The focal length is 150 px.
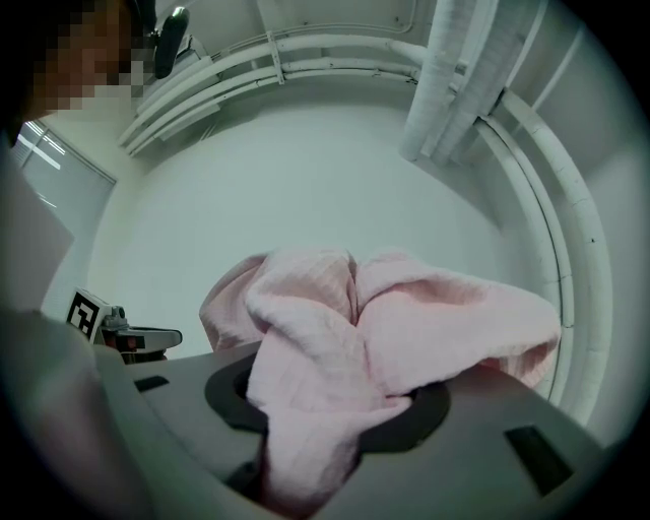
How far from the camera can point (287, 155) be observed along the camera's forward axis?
78.3 cm

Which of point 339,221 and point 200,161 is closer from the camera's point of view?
point 339,221

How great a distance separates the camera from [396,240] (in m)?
0.607

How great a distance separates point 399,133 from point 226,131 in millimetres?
1380

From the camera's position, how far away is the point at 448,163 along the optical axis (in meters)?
0.713

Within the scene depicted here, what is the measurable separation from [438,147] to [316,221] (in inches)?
33.05

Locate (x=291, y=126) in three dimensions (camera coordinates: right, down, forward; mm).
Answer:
(-230, -930, 877)

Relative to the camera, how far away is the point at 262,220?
0.677 m

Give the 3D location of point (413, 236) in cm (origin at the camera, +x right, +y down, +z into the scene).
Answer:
(38.6, -9.5, 60.7)

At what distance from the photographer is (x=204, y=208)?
0.738m

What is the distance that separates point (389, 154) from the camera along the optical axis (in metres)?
0.741

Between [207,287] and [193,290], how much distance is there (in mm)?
100

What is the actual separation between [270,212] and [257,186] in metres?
0.205

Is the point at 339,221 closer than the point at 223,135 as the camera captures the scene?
Yes

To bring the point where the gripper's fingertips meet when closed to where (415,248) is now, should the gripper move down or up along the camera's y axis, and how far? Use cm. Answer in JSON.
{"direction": "up", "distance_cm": 9.4}

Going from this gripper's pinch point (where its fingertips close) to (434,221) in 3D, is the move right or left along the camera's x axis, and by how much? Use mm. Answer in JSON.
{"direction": "right", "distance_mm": 518}

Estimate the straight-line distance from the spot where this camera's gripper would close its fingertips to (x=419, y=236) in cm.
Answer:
67.1

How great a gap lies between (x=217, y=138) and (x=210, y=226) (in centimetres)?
94.3

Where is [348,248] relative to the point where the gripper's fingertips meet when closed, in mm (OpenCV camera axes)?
(104, -92, 503)

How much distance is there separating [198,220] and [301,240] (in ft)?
2.102

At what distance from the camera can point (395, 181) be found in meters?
0.688

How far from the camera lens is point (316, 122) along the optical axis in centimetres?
87.0

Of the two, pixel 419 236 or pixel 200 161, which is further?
pixel 200 161

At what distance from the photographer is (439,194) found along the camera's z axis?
25.83 inches

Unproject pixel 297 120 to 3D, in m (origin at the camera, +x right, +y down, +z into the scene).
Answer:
(-0.202, -1.014, 0.897)
